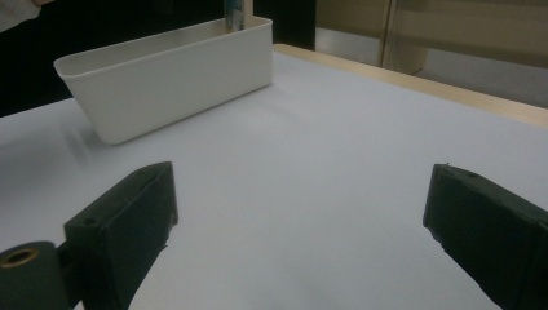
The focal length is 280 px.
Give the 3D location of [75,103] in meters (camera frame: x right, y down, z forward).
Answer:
(-0.328, -0.084, 0.462)

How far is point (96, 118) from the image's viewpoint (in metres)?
0.322

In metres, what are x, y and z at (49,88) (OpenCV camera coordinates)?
(-0.596, -0.177, 0.742)

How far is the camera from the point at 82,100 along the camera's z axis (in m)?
0.307

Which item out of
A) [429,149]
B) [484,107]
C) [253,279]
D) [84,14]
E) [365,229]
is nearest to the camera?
[253,279]

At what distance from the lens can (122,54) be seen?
1.285 feet

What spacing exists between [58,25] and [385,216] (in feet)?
2.860

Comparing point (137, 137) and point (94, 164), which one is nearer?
point (94, 164)

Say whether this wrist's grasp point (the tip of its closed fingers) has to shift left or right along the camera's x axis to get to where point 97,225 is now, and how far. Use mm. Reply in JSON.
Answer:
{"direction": "left", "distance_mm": 45}

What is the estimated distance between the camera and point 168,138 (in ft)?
1.171

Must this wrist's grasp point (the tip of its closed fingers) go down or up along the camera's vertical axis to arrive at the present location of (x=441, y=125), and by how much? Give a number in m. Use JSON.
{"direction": "up", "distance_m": 0.041}

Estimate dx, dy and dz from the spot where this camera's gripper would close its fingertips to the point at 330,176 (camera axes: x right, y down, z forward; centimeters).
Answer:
(4.7, 1.5, 16.8)

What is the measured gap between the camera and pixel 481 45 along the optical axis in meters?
1.380

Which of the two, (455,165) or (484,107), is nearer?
(455,165)

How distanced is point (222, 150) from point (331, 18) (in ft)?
6.388

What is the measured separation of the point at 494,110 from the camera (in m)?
0.387

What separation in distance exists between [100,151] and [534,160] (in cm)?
47.5

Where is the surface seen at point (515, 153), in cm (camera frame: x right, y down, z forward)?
(24.5, -0.2, 28.3)

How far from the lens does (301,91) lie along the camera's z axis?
436 millimetres

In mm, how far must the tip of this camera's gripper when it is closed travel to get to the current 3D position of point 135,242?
63

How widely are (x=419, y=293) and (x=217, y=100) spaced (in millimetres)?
332

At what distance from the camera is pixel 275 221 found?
241 mm

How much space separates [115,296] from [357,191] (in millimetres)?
229

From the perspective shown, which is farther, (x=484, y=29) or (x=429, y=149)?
(x=484, y=29)

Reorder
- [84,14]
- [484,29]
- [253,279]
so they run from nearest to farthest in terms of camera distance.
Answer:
[253,279], [84,14], [484,29]

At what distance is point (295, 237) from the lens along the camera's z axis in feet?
0.744

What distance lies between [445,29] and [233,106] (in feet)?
5.066
